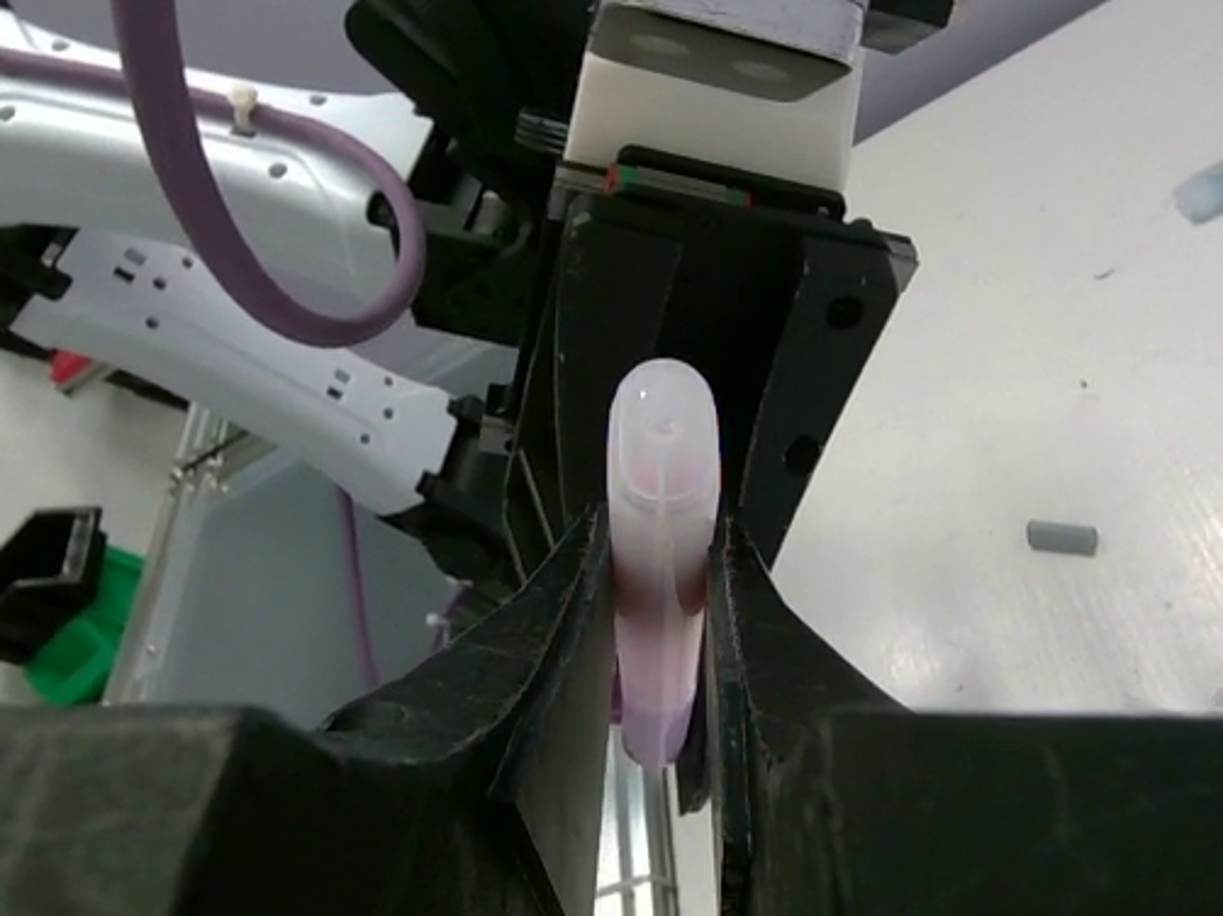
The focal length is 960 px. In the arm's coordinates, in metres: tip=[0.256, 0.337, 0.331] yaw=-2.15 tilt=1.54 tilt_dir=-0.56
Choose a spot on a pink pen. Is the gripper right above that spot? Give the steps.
Pink pen: at (663, 434)
Going straight down, the gripper lands at: (1125, 907)
Offset right in the picture ≈ 0.018 m (as if seen from straight overhead; perspective puts the point's pixel left of the landing spot)
Offset up in the picture ≈ -0.004 m
Picture right, in the arm's axes = (cos(yaw), sin(yaw)) = (cos(-2.15), sin(-2.15)) = (-0.547, -0.837)
Picture up, in the arm's axes = (-sin(yaw), cos(yaw)) = (0.837, -0.547)
Move = offset right × picture right + offset up × picture up = 0.018 × (-0.547, -0.837) + (-0.004) × (0.837, -0.547) = (-0.013, -0.013) m
Target = tip + move = (0.256, 0.337) + (-0.013, -0.013) = (0.243, 0.324) m
Distance to move = √((-0.013)² + (-0.013)²) = 0.018 m
Lined up (within 0.02 m)? 0.018 < 0.02, so yes
